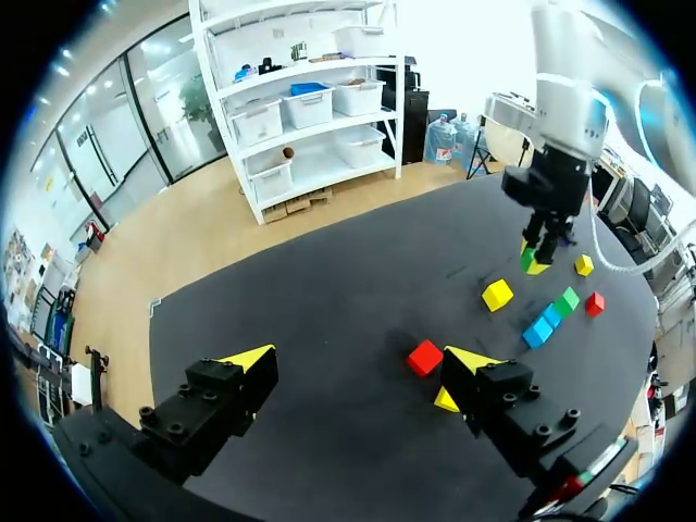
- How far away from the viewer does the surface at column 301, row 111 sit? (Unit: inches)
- The camera is 42.2 in from the surface at column 301, row 111.
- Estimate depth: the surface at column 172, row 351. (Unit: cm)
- I'd estimate 26.3 cm.
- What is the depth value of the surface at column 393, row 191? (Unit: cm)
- Roughly 165.5 cm.
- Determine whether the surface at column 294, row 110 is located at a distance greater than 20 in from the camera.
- yes
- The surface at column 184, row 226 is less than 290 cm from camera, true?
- yes
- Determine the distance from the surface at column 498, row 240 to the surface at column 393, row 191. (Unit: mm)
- Somewhere around 1386 mm.
